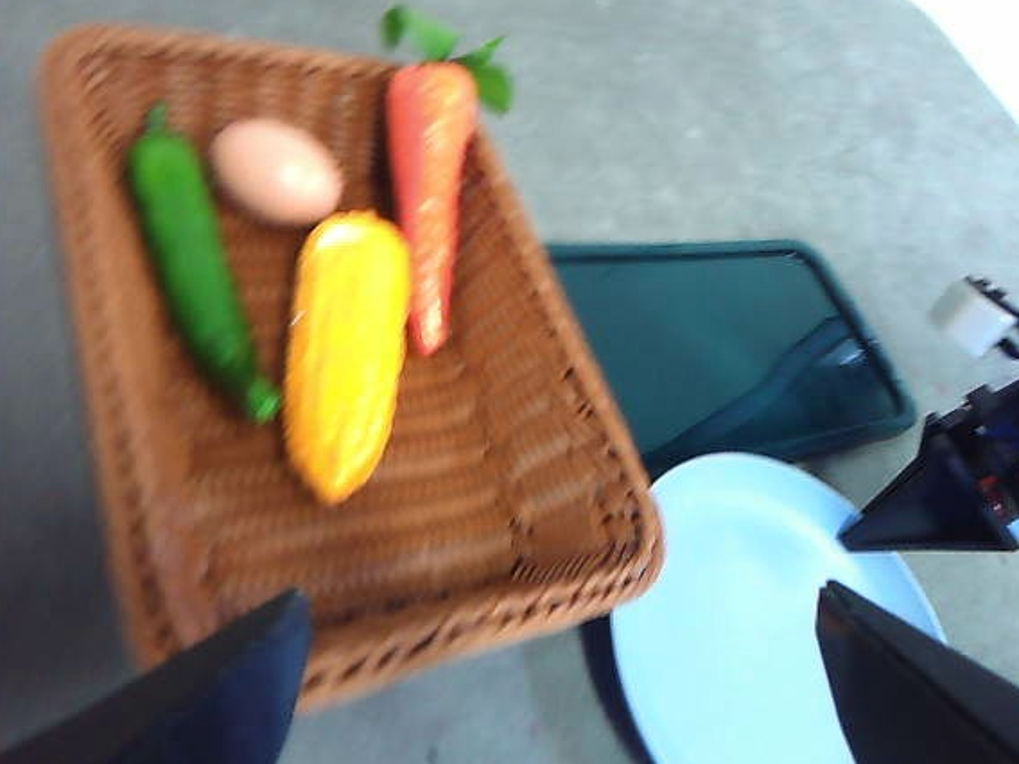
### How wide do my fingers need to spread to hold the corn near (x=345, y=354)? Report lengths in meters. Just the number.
0.047

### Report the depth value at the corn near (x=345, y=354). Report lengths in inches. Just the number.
12.8

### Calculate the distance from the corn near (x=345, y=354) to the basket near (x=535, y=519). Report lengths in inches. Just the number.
4.4

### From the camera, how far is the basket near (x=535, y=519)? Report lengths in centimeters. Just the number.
36.5

